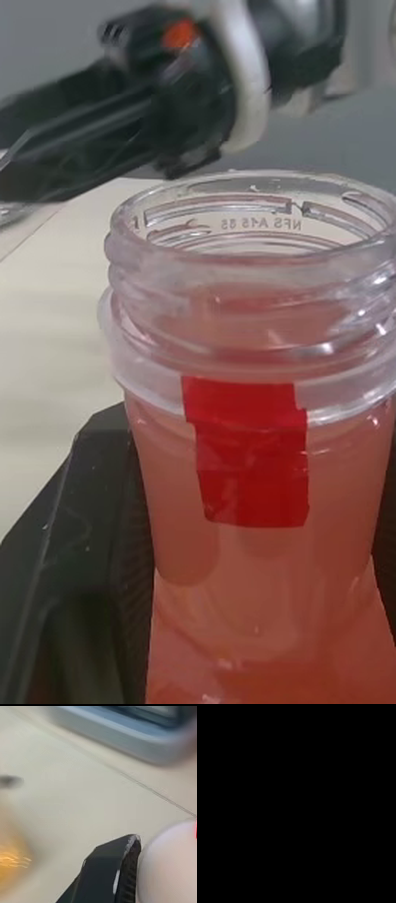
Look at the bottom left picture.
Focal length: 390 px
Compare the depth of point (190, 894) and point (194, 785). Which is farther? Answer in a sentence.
Given point (190, 894) and point (194, 785), the farther one from the lens is point (194, 785).
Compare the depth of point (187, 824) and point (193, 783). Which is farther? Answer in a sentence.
Given point (187, 824) and point (193, 783), the farther one from the lens is point (193, 783).
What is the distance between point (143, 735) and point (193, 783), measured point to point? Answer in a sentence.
The distance of point (143, 735) from point (193, 783) is about 6.0cm.
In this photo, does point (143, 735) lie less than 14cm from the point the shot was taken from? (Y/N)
N
